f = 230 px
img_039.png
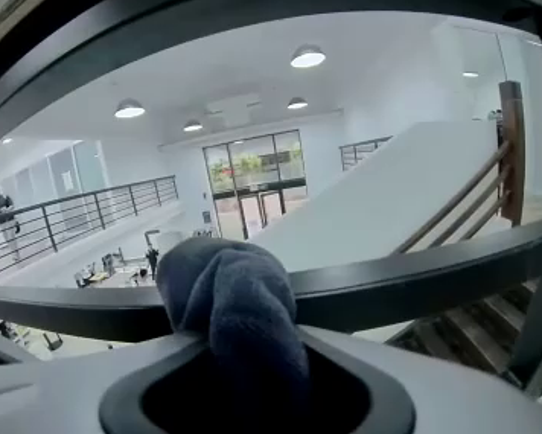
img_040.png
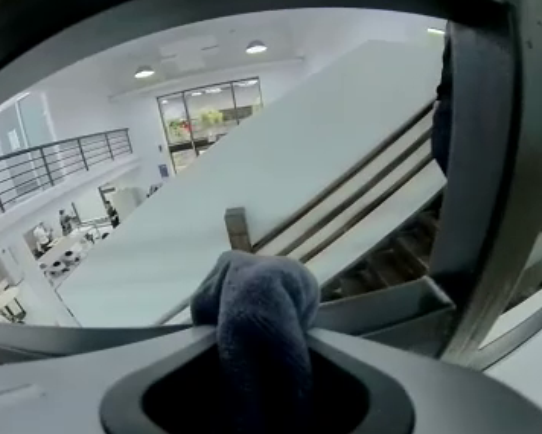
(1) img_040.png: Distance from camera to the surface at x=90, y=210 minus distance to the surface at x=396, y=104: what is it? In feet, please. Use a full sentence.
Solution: From the viewpoint, the surface at x=90, y=210 is farther than the surface at x=396, y=104 by approximately 20.0 ft.
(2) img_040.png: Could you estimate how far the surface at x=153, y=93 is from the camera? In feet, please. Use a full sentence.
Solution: The image puts the surface at x=153, y=93 at a depth of 20.7 ft.
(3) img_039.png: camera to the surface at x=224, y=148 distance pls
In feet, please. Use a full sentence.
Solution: The surface at x=224, y=148 has a depth from the camera of 25.3 ft.
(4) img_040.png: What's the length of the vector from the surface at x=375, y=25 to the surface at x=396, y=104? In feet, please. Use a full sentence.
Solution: The surface at x=375, y=25 and the surface at x=396, y=104 are 7.1 ft apart.
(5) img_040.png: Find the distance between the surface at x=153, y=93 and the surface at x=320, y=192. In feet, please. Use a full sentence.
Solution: The surface at x=153, y=93 and the surface at x=320, y=192 sit about 24.2 ft from each other.
